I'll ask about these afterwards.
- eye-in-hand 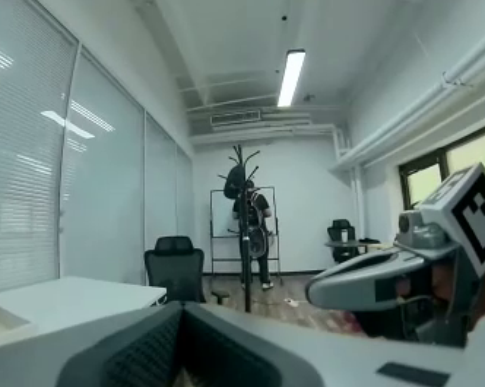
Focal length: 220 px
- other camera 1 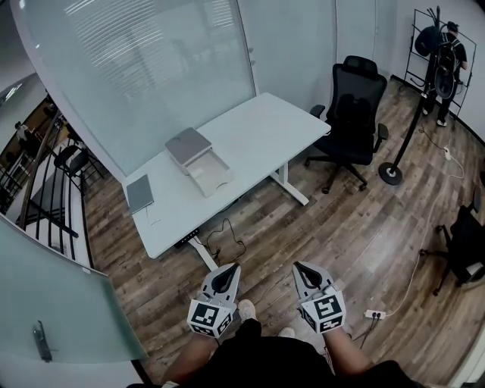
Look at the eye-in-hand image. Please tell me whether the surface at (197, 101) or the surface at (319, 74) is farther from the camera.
Of the pair the surface at (197, 101) and the surface at (319, 74), the one farther out is the surface at (197, 101).
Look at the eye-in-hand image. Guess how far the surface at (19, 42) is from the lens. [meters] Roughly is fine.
Measured from the camera, the surface at (19, 42) is 0.6m away.
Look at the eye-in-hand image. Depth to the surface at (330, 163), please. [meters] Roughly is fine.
In camera coordinates, the surface at (330, 163) has a depth of 4.0m.
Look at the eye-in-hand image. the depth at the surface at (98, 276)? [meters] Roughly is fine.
The surface at (98, 276) is at a depth of 1.2m.
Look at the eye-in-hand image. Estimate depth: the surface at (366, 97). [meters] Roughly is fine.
The surface at (366, 97) sits 3.4m from the camera.
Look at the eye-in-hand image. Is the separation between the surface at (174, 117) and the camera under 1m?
No
